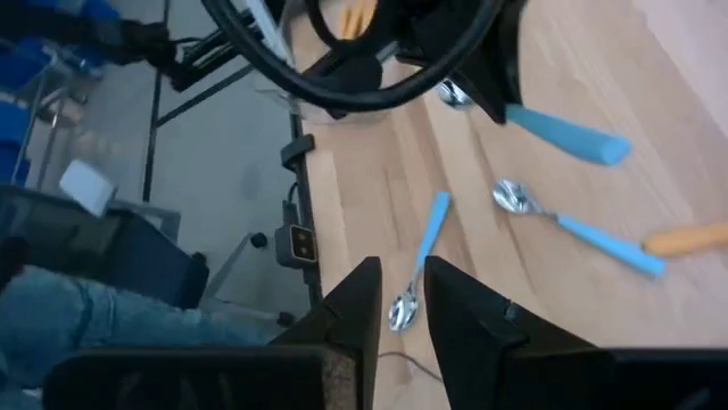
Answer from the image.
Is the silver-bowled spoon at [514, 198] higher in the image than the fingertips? yes
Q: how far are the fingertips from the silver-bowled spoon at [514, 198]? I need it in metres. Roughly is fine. approx. 0.30 metres
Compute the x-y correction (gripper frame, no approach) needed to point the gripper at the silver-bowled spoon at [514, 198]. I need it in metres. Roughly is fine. 0.14 metres to the right, then 0.07 metres down
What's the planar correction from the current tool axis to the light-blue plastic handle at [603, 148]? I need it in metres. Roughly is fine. 0.10 metres to the right, then 0.02 metres up
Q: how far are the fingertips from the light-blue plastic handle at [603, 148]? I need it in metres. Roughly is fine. approx. 0.12 metres
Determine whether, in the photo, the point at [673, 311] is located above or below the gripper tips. below
